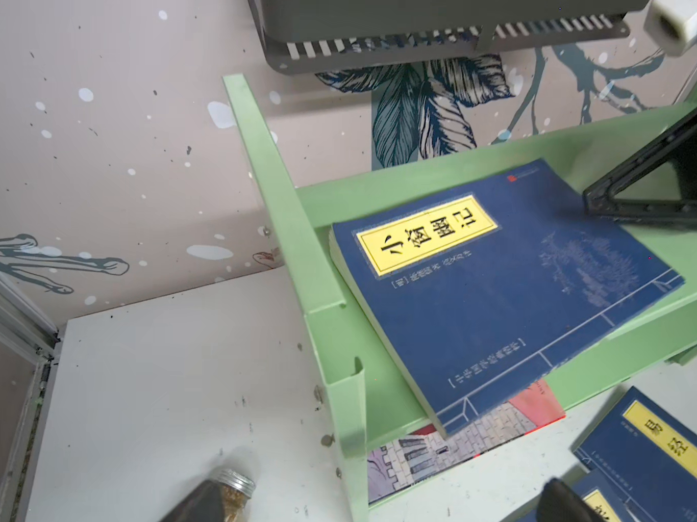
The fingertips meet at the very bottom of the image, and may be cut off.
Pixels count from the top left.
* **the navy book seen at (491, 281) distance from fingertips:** 14.1 cm.
